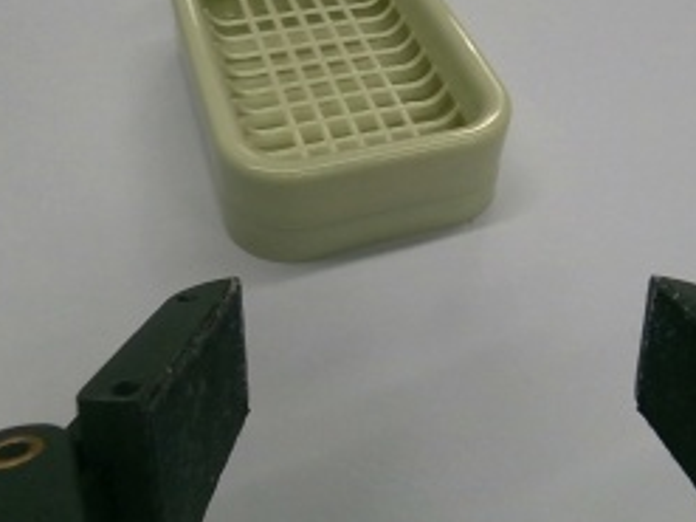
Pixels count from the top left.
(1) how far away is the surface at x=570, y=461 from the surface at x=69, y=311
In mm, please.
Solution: 135 millimeters
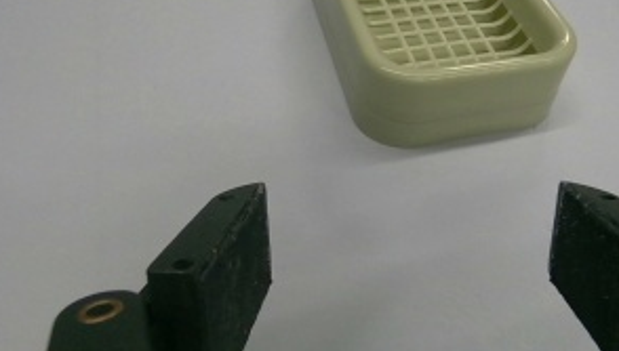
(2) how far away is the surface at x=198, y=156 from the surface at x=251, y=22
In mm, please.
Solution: 83 millimeters
